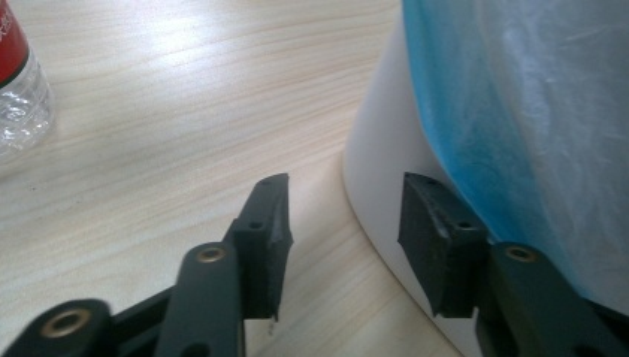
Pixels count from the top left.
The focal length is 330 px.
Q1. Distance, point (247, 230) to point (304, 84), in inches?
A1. 5.9

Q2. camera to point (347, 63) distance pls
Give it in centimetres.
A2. 22.8

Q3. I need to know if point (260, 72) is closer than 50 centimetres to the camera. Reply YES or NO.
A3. YES

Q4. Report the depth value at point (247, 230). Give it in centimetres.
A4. 7.2

